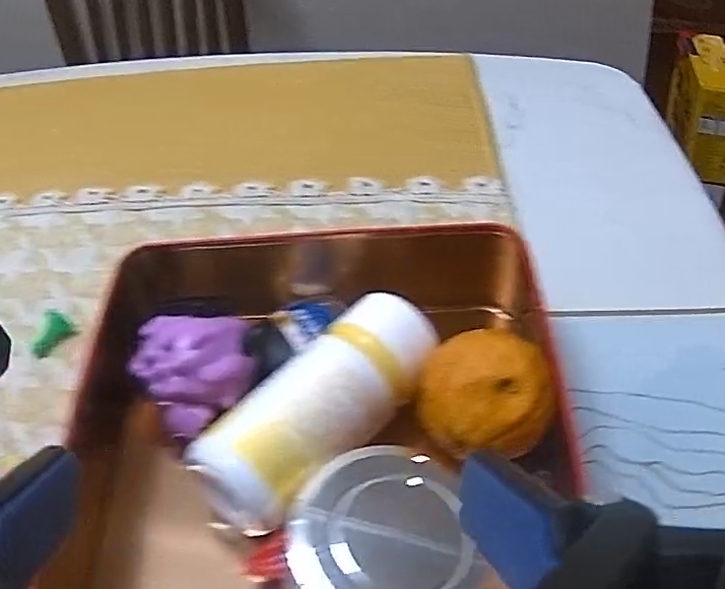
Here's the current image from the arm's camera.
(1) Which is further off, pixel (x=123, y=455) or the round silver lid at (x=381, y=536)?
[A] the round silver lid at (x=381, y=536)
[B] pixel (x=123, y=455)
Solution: B
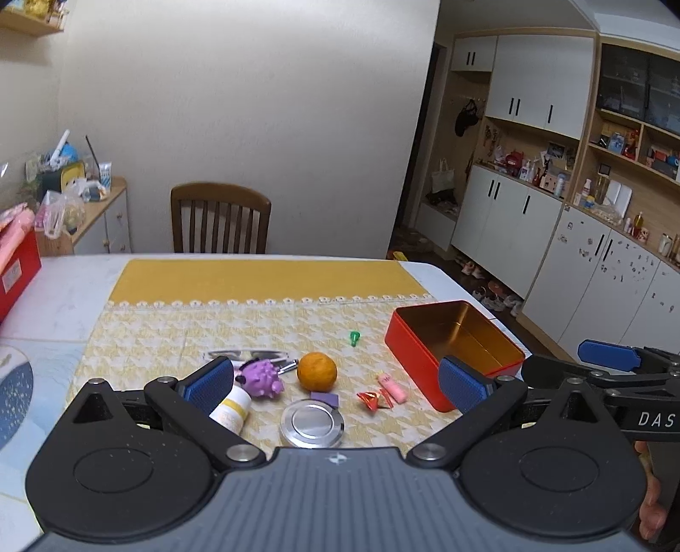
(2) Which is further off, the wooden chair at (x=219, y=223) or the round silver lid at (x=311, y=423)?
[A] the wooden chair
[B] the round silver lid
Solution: A
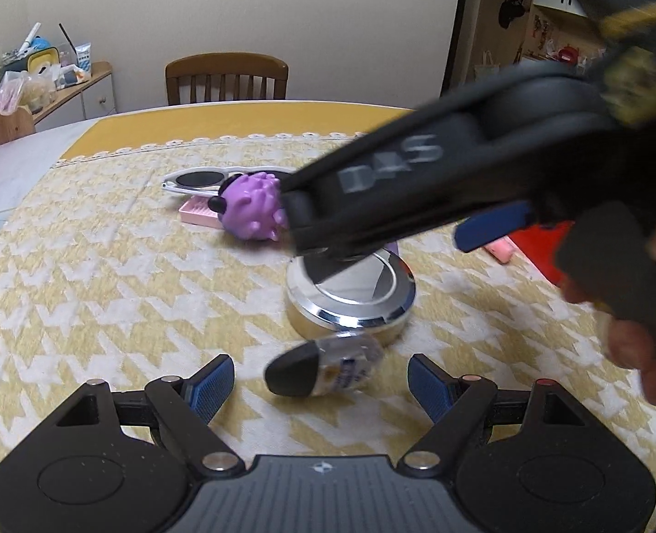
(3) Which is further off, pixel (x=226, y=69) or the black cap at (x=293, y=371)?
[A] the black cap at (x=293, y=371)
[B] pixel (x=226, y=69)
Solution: B
